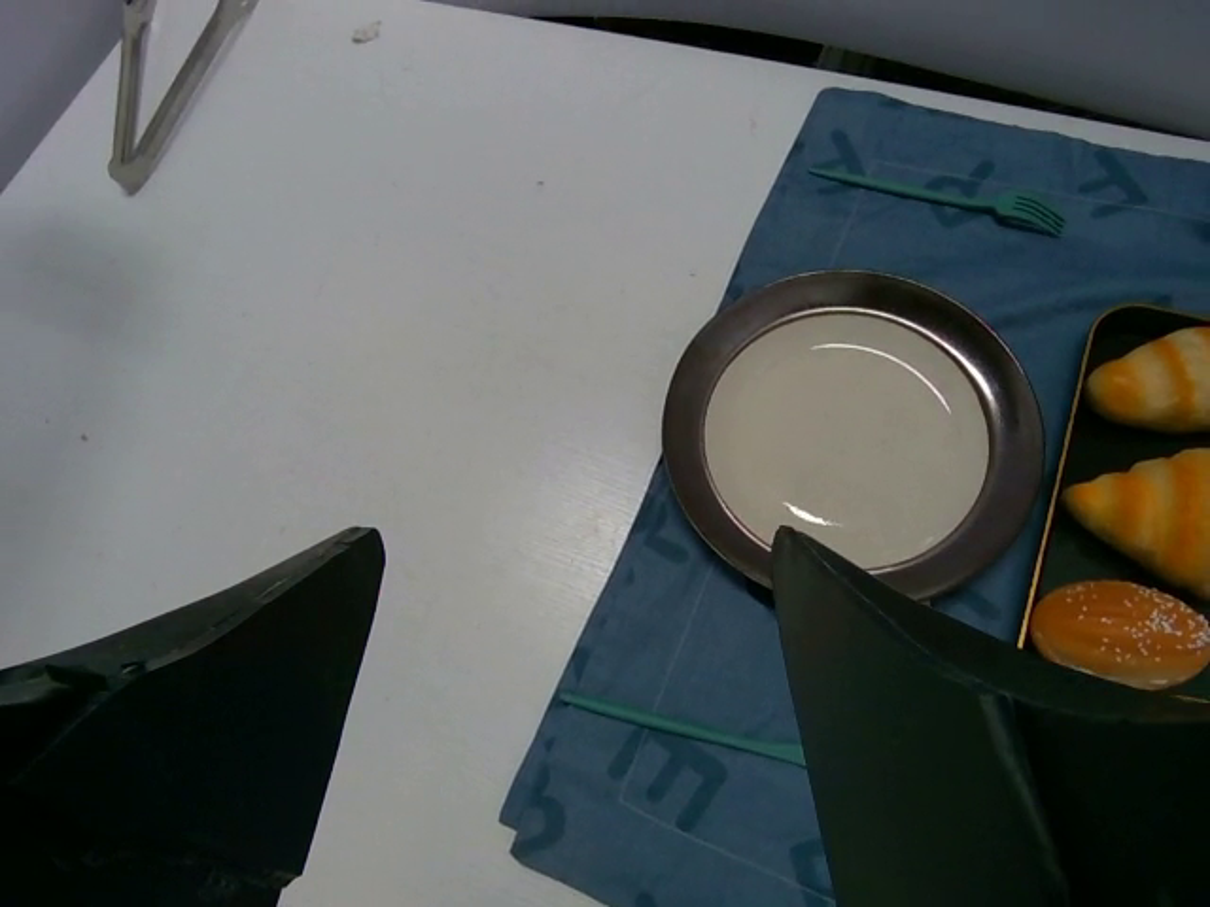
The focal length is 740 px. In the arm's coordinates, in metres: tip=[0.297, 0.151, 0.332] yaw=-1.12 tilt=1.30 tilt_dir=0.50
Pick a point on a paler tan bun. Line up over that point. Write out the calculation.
Paler tan bun: pixel (1131, 633)
Where the gripper would land: (681, 701)
Gap right in the picture: about 0.234 m
Gap up in the picture: about 0.026 m
Picture right, in the arm's axes = (cos(yaw), sin(yaw)) = (cos(-1.12), sin(-1.12)) = (0.436, -0.900)
Picture up, in the arm's axes = (-sin(yaw), cos(yaw)) = (0.900, 0.436)
Move = gap right * picture right + gap up * picture up = 0.234 * (0.436, -0.900) + 0.026 * (0.900, 0.436) = (0.125, -0.199) m
New position = tip + move = (0.297, 0.151) + (0.125, -0.199) = (0.422, -0.048) m
Distance to move = sqrt(0.125^2 + (-0.199)^2) = 0.235 m
Lined up to begin with (within 0.02 m)? 0.235 >= 0.02, so no
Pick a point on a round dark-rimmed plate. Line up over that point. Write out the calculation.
Round dark-rimmed plate: pixel (846, 407)
Where the gripper would land: (681, 701)
Gap right in the picture: about 0.112 m
Gap up in the picture: about 0.177 m
Picture right, in the arm's axes = (cos(yaw), sin(yaw)) = (cos(-1.12), sin(-1.12)) = (0.436, -0.900)
Picture up, in the arm's axes = (-sin(yaw), cos(yaw)) = (0.900, 0.436)
Move = gap right * picture right + gap up * picture up = 0.112 * (0.436, -0.900) + 0.177 * (0.900, 0.436) = (0.208, -0.024) m
New position = tip + move = (0.297, 0.151) + (0.208, -0.024) = (0.505, 0.127) m
Distance to move = sqrt(0.208^2 + (-0.024)^2) = 0.209 m
Lined up to begin with (within 0.02 m)? 0.209 >= 0.02, so no
